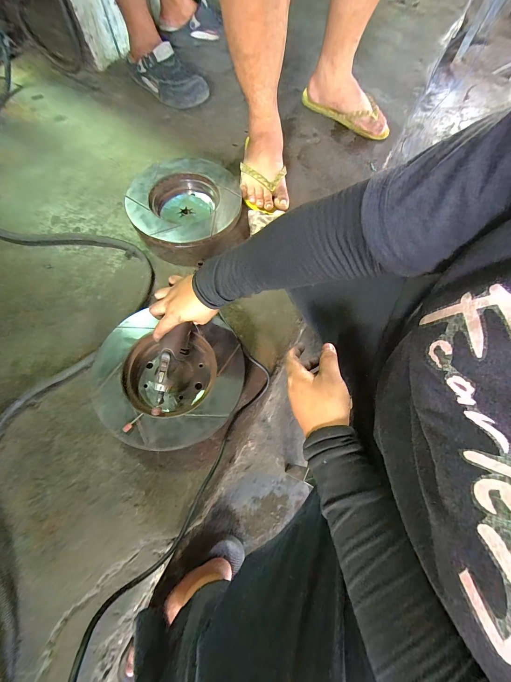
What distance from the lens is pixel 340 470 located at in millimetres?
260

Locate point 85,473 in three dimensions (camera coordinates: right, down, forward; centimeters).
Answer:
(-27.9, 21.7, 46.3)

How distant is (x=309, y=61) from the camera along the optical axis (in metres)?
0.937

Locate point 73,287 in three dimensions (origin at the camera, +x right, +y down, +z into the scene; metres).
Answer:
(-0.381, -0.113, 0.593)

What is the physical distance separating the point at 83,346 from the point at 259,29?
2.128ft

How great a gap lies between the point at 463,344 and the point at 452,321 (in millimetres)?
17

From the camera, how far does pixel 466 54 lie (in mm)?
1449

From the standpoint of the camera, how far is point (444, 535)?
166 millimetres

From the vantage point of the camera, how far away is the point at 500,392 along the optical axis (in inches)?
5.91

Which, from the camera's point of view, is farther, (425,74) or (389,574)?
(425,74)

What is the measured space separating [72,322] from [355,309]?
1.746 feet

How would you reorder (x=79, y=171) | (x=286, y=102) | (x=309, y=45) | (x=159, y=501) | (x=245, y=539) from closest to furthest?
1. (x=159, y=501)
2. (x=245, y=539)
3. (x=79, y=171)
4. (x=286, y=102)
5. (x=309, y=45)

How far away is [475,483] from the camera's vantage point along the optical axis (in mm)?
154

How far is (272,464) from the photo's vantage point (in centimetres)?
69.5

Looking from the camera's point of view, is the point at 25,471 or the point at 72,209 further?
the point at 72,209

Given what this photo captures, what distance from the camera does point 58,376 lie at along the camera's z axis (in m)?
0.521

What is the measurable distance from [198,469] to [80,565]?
208 mm

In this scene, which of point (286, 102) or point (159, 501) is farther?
point (286, 102)

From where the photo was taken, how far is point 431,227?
7.84 inches

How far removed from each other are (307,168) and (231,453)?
28.90 inches

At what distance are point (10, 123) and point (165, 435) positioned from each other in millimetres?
980

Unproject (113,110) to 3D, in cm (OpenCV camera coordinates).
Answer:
(-42.1, -68.0, 83.8)

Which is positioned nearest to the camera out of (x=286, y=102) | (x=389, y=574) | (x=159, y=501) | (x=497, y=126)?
(x=497, y=126)
